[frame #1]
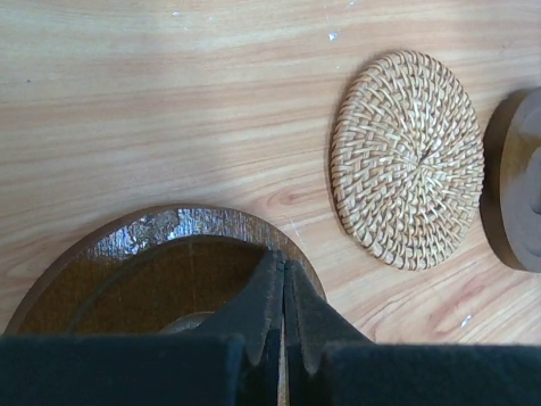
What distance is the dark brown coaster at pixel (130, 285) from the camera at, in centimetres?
12.5 cm.

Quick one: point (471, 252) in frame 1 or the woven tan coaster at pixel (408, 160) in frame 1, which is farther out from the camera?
Point (471, 252) in frame 1.

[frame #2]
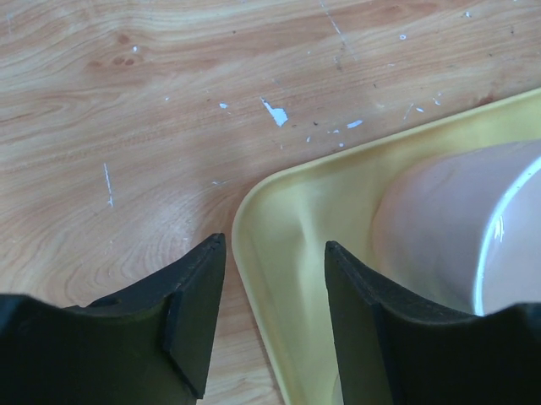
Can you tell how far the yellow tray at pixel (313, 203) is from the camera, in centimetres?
17.6 cm.

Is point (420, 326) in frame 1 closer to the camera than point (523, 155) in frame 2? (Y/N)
N.

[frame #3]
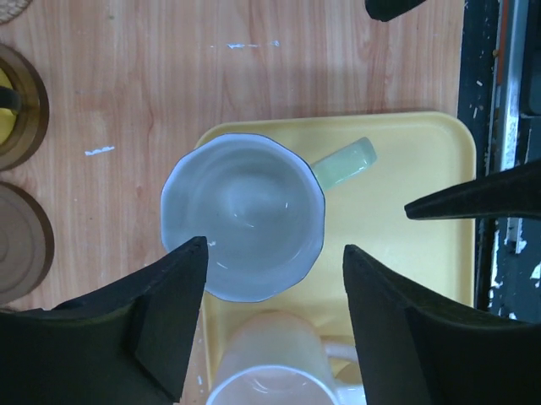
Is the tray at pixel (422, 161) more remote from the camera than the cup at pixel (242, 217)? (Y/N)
Y.

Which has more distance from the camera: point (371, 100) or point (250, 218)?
Point (371, 100).

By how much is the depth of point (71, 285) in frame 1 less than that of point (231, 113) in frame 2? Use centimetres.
5.2 cm.

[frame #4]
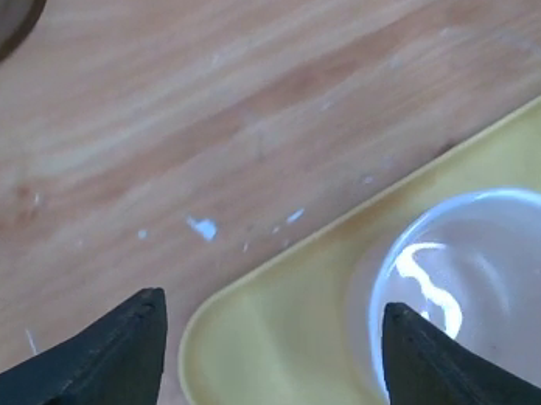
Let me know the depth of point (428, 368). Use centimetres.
10.1 cm.

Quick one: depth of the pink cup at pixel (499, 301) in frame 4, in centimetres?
25.4 cm.

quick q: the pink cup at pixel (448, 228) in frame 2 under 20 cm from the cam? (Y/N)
Y.

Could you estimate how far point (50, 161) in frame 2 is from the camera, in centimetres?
16.3 cm.

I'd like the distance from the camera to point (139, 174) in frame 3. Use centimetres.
27.7 cm.

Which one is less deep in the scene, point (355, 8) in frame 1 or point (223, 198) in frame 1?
Point (223, 198) in frame 1.

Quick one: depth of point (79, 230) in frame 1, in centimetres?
12.6 cm.

